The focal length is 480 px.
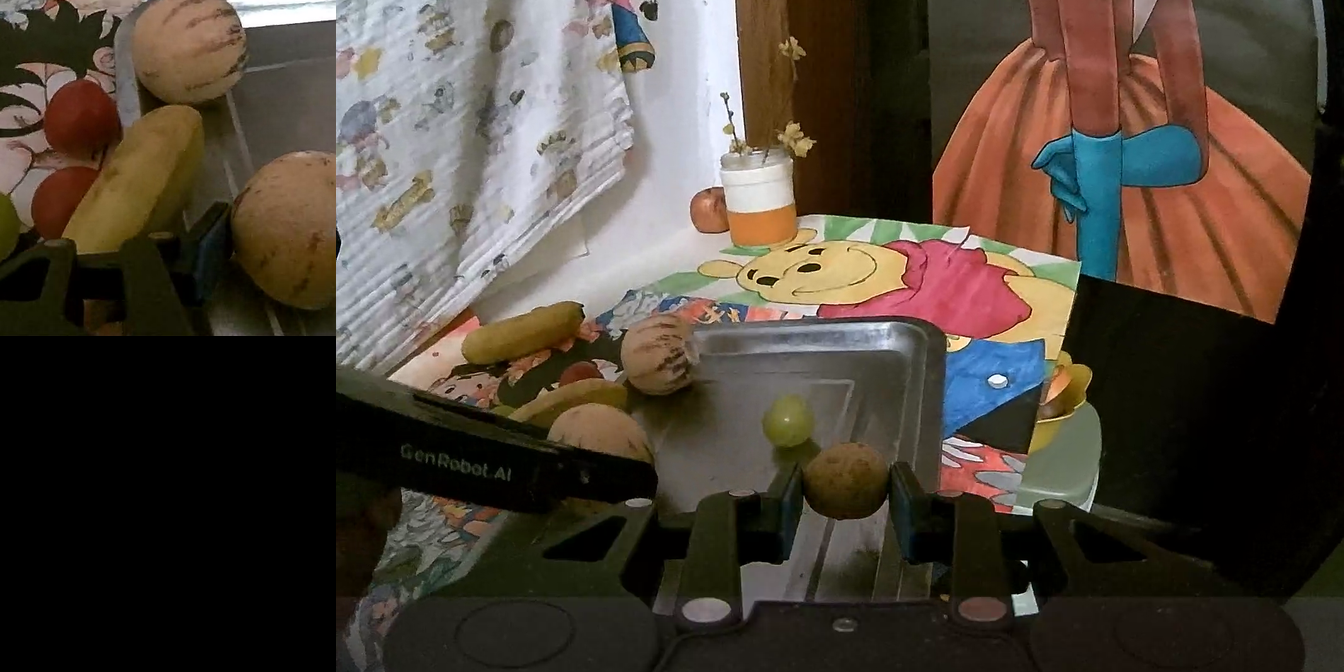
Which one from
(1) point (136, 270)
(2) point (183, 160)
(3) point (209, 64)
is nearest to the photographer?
(1) point (136, 270)

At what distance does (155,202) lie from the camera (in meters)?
0.14

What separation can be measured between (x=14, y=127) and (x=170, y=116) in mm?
86

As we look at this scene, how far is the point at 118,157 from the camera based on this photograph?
15.5 cm

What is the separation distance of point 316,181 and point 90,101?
99 millimetres

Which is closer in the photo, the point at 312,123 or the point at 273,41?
the point at 312,123

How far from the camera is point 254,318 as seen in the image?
6.39 inches

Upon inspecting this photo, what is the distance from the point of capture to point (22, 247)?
178 millimetres

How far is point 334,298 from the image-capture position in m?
0.13

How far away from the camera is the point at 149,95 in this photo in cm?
21.4

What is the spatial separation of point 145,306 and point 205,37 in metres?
0.13

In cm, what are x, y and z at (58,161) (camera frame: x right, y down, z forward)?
(-4.8, -0.2, 20.2)

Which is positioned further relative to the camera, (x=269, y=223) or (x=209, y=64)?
(x=209, y=64)

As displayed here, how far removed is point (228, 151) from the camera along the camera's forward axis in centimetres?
20.4

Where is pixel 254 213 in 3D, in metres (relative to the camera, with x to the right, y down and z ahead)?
(0.024, 0.013, 0.133)

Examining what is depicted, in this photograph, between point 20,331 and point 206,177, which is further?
point 206,177

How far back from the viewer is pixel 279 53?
0.24m

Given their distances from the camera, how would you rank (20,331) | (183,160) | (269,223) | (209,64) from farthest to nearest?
(209,64)
(183,160)
(269,223)
(20,331)

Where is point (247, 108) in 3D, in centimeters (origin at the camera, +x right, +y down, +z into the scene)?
(3.7, -2.8, 21.8)

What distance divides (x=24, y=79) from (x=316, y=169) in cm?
15.7

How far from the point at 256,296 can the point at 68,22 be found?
7.05 inches

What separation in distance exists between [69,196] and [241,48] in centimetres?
9.5

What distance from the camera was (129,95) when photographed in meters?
0.21
